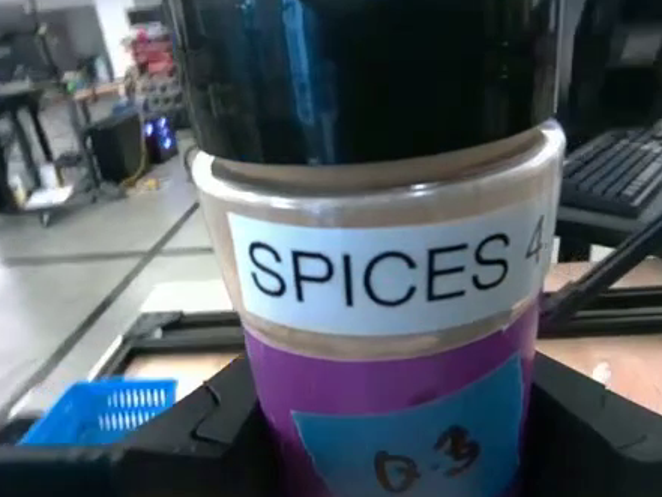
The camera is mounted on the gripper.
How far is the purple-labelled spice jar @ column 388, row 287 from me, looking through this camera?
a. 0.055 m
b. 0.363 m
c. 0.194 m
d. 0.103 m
a

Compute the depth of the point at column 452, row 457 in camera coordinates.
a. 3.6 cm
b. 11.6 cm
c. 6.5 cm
c

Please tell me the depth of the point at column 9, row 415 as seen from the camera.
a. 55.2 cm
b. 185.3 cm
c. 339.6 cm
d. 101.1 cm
b

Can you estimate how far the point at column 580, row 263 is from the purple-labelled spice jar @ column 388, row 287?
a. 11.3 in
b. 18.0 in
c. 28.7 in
c

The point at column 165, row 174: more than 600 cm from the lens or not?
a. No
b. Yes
a

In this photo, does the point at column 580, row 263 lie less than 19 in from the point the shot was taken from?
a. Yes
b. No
b

